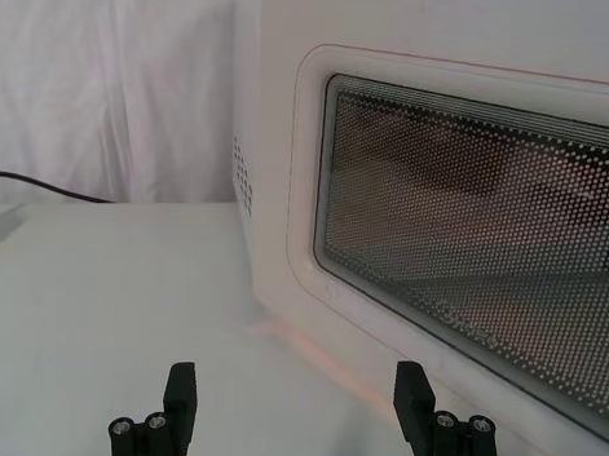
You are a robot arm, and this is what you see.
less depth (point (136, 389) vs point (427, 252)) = Point (427, 252).
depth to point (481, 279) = 25 centimeters.
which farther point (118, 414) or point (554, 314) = Point (118, 414).
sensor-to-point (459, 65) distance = 23 centimeters.
